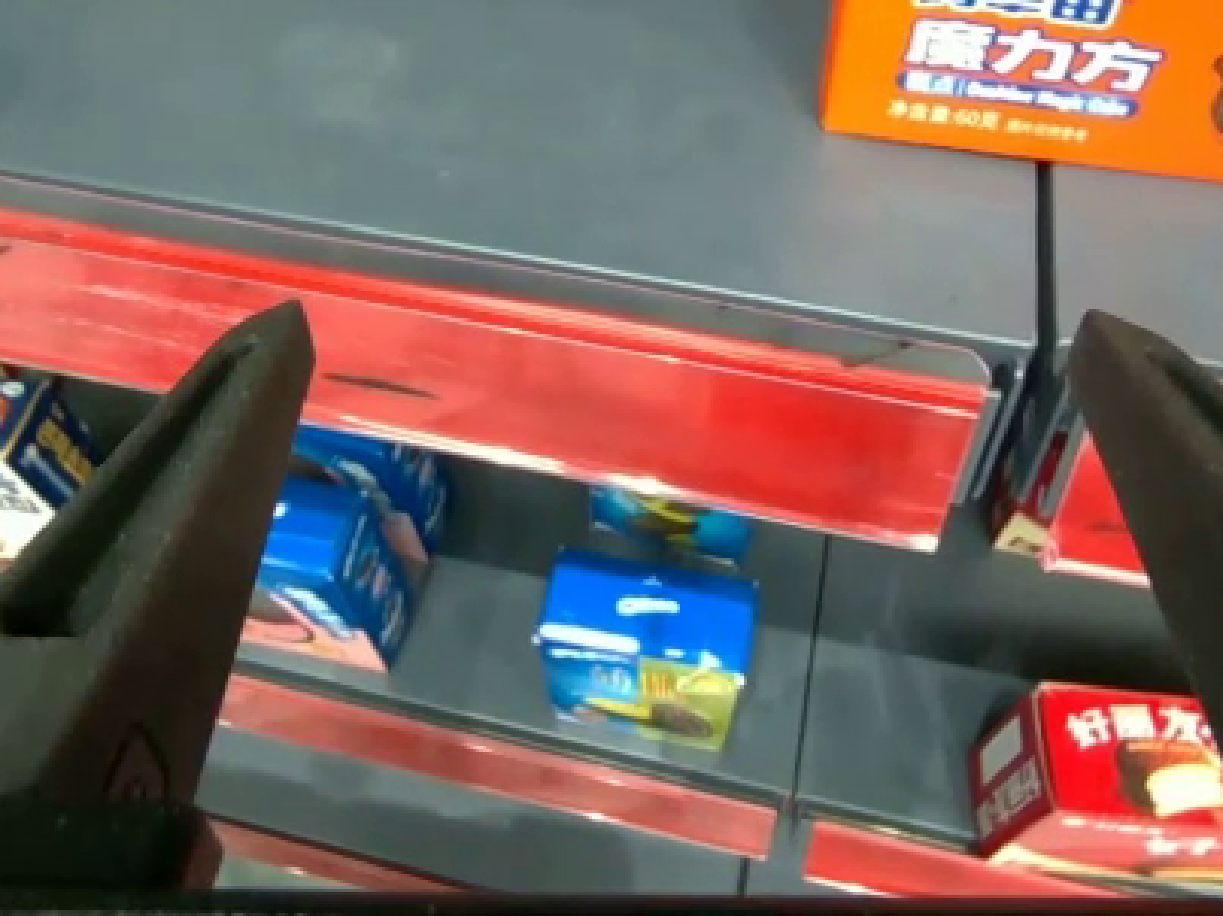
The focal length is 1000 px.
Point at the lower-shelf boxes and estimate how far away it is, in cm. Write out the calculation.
Position in the image: (647, 650)
Edge pixels: (538, 626), (749, 668)
Size in the image = sqrt((749 - 538)**2 + (668 - 626)**2) = 215 px
True size ~ 10.6 cm
Depth = focal length * true size / size in the image = 1000 * 10.6 / 215 = 49.3 cm
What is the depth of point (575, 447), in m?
0.239
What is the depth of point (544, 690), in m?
0.603
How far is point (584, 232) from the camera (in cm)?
22.9
